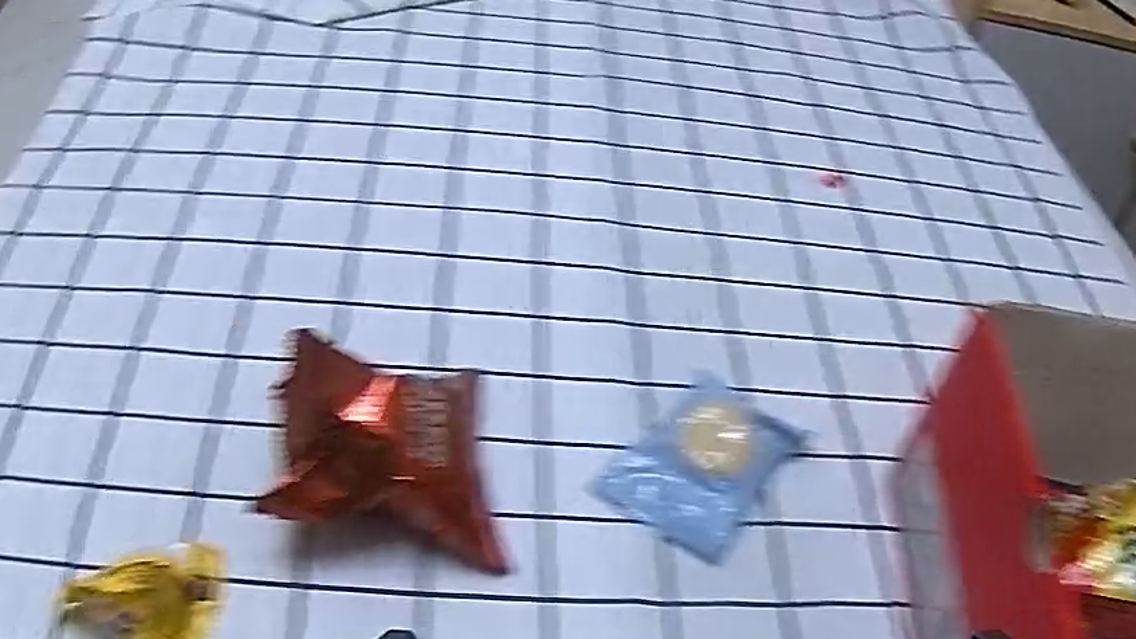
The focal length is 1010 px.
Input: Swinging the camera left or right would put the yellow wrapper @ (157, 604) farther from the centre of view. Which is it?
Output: right
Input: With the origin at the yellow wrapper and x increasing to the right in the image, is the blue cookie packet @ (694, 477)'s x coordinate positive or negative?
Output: positive
